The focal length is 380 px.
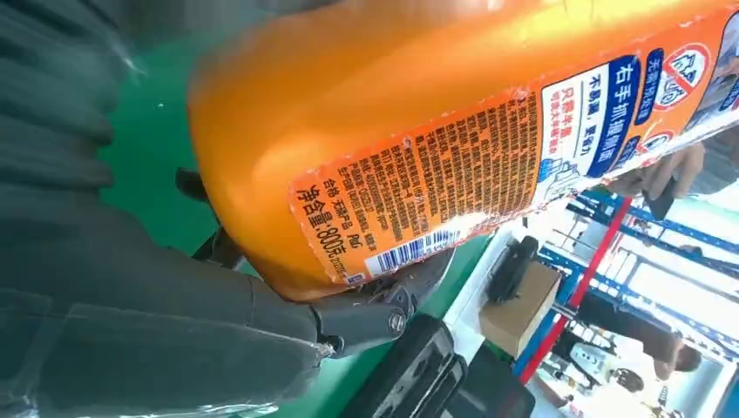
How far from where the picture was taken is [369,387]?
0.575 metres

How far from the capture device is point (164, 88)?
7.47 inches

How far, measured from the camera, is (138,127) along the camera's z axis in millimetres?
190

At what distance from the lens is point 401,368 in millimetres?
581

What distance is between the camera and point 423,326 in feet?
1.953

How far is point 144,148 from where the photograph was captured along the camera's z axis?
0.196 metres

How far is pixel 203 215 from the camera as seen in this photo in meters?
0.246

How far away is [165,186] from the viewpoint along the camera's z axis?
0.216 meters

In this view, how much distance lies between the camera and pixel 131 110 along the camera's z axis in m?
0.183
